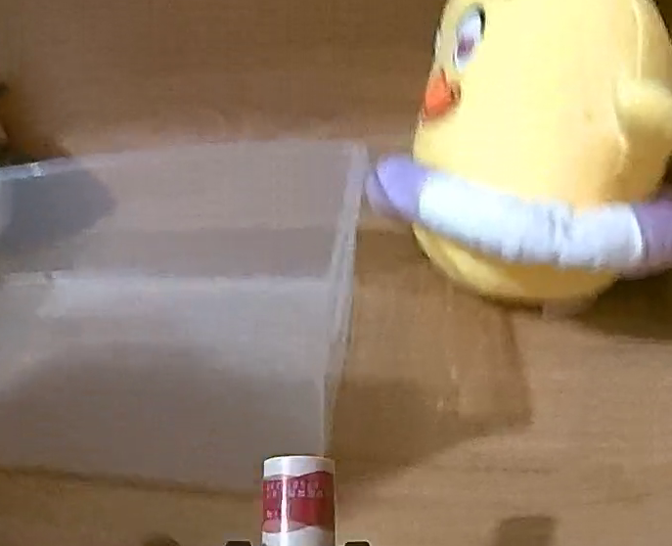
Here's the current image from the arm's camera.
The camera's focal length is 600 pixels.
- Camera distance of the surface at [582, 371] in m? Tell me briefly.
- The depth is 0.258 m.
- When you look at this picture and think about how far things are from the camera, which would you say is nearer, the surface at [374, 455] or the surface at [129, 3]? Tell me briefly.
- I'd say the surface at [374, 455].
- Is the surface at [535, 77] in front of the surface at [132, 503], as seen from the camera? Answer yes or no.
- No
